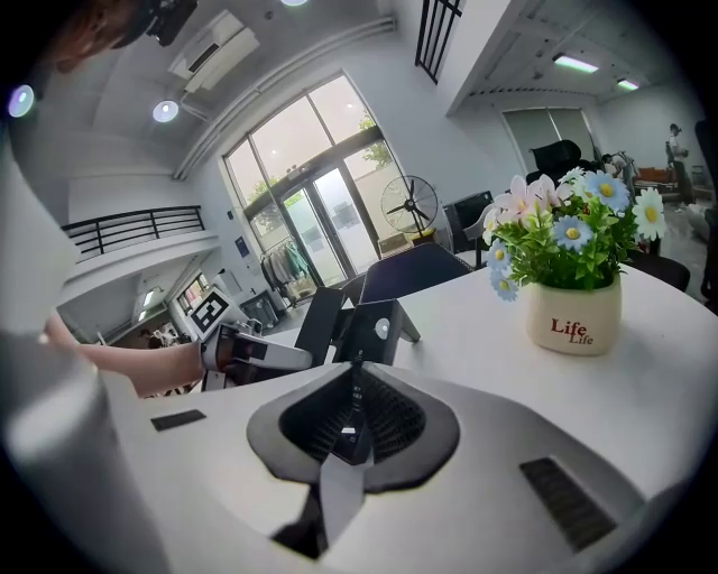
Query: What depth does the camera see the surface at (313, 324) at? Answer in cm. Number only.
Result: 22
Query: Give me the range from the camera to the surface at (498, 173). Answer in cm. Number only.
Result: 215
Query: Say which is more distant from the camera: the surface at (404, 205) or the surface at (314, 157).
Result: surface at (314, 157)
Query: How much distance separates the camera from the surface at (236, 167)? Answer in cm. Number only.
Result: 311
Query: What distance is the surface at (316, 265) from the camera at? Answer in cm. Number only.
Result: 364
